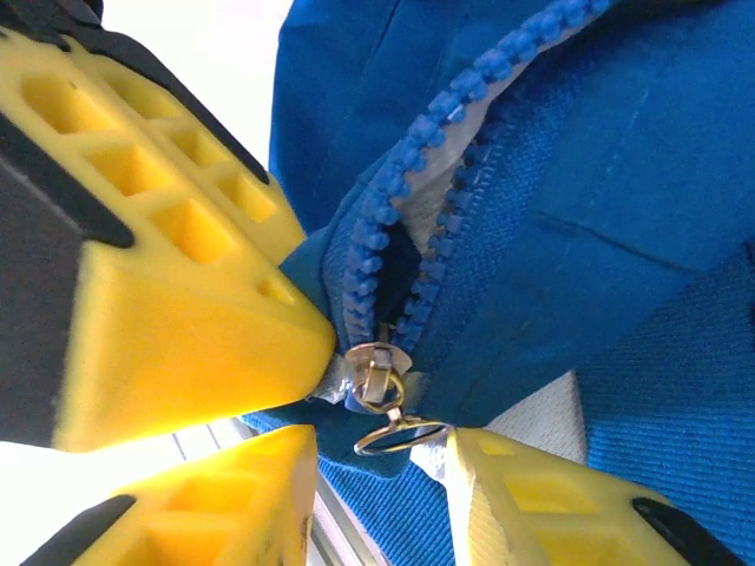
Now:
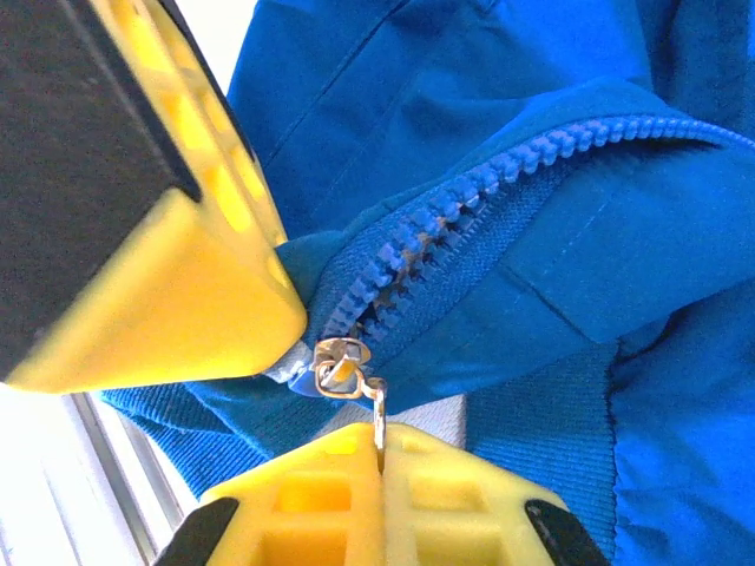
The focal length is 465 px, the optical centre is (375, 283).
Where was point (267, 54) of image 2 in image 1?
[299, 77]
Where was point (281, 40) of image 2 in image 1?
[308, 58]
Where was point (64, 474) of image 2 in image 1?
hidden
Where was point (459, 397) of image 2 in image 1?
[567, 377]
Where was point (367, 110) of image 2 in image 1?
[407, 93]
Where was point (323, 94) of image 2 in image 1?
[360, 94]
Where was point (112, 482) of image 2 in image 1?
hidden
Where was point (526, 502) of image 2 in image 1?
on the gripper
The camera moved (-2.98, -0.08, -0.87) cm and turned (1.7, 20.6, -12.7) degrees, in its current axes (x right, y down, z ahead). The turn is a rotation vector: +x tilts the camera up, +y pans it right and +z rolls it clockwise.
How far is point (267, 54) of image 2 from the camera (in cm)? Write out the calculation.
Match in image 1: (299, 77)
Lens distortion: small
With the camera's turn undone = (299, 77) rotated by (-1.7, -20.6, 12.7) degrees = (166, 38)
Shift in x = 166 - 267 = -101 px
Pixels from centre = 166 - 375 = -209 px
Depth = (focal length * move right - pixels from centre * move ahead) / shift = (465 * (-2.98) - (-209) * (-0.87)) / (-101) = (-1385.7 - 181.83) / (-101) = -1567.53 / (-101) = 15.5 cm
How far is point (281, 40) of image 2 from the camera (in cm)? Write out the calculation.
Match in image 1: (308, 58)
Lens distortion: small
With the camera's turn undone = (308, 58) rotated by (-1.7, -20.6, 12.7) degrees = (182, 23)
Shift in x = 182 - 281 = -99 px
Pixels from centre = 182 - 375 = -193 px
Depth = (focal length * move right - pixels from centre * move ahead) / shift = (465 * (-2.98) - (-193) * (-0.87)) / (-99) = (-1385.7 - 167.91) / (-99) = -1553.61 / (-99) = 15.7 cm
